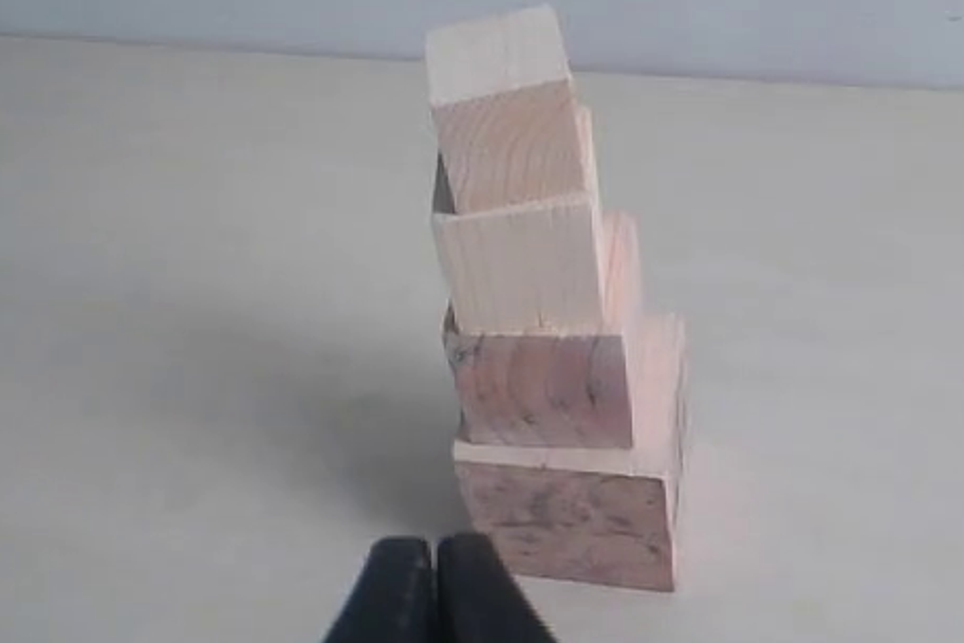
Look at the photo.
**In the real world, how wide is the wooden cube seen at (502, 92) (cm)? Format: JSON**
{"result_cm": 3.7}

